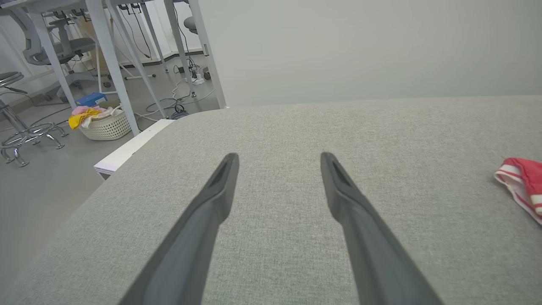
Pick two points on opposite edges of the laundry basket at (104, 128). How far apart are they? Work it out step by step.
True span ≈ 13.5 cm
Opposite edges: (102, 118), (108, 140)
Span in the image = √((108 − 102)² + (140 − 118)²) = 23 px
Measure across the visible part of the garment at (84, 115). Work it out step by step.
True span ≈ 17.6 cm
Opposite edges: (69, 125), (95, 109)
Span in the image = √((95 − 69)² + (125 − 109)²) = 31 px
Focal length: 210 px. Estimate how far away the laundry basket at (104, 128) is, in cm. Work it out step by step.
Distance from the camera = focal length × true span / span in the image = 210 × 13.5 / 23 = 123.3 cm
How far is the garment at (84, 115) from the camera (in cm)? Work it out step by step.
Distance from the camera = focal length × true span / span in the image = 210 × 17.6 / 31 = 119.2 cm
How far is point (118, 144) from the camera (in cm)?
119.3
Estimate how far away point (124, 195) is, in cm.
28.4
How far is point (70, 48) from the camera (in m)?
1.920
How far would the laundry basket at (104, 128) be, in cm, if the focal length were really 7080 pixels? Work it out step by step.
Distance from the camera = focal length × true span / span in the image = 7080 × 13.5 / 23 = 4155.7 cm
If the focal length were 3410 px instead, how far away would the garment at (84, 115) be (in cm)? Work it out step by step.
Distance from the camera = focal length × true span / span in the image = 3410 × 17.6 / 31 = 1936.0 cm
